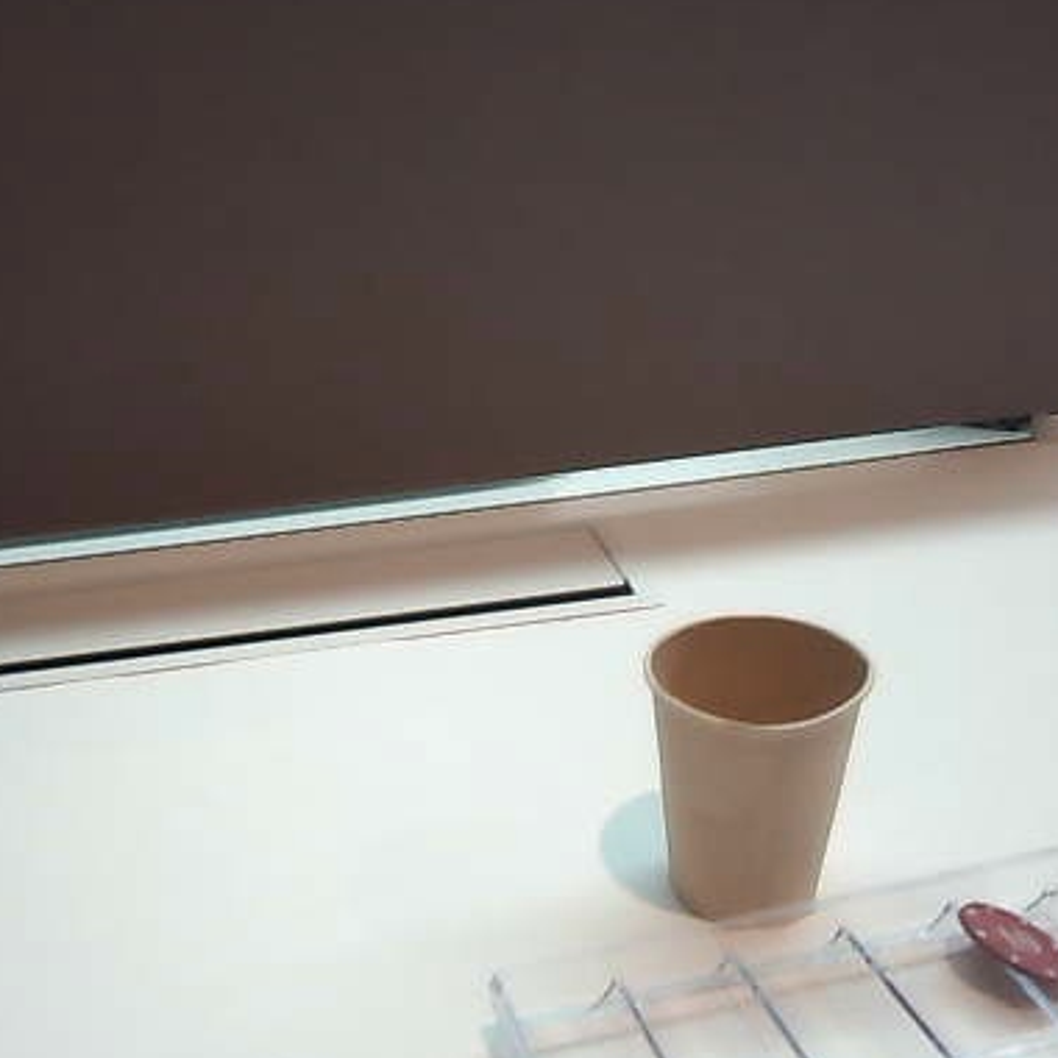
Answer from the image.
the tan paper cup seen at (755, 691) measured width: 6 cm.
